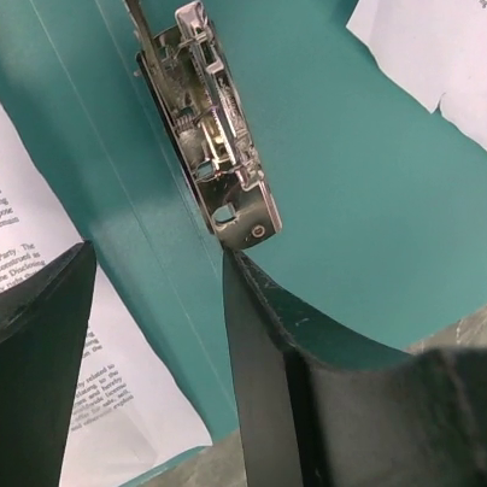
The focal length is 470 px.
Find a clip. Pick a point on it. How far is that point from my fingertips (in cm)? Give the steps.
Where the fingertips would meet: pixel (156, 257), depth ≈ 14.9 cm
Clip: pixel (181, 62), depth ≈ 17.0 cm
Ahead = object depth − fingertip depth = 17.0 − 14.9 = 2.1 cm
Right of the fingertips ≈ 0.8 cm
Down from the fingertips ≈ -6.8 cm
Straight-line distance = √(ahead² + right² + down²) = √(2.1² + 0.8² + (-6.8)²) = 7.2 cm
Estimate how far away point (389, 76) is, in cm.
19.9
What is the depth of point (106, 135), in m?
0.181
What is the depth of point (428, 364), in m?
0.036
